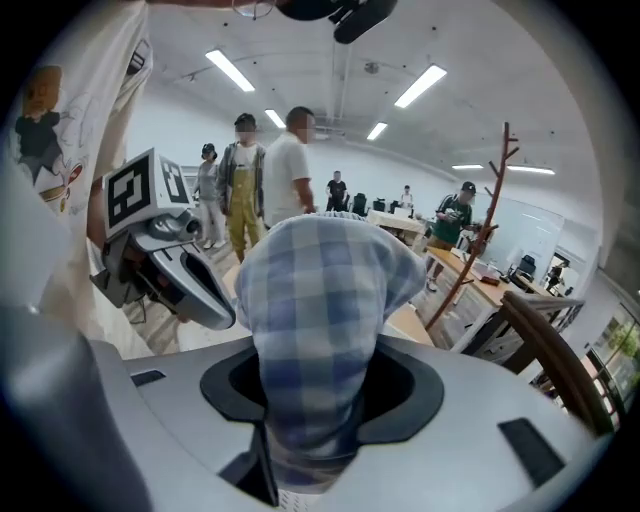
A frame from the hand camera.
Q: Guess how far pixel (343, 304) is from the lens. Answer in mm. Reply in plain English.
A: The distance from the camera to pixel (343, 304) is 75 mm.
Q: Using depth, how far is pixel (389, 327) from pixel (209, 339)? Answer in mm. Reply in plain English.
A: A straight line from pixel (389, 327) to pixel (209, 339) would be 454 mm long.
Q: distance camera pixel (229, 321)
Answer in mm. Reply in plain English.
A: Pixel (229, 321) appears at a camera distance of 141 mm.
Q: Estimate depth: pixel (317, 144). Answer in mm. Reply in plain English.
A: From the lens, pixel (317, 144) is about 4324 mm away.
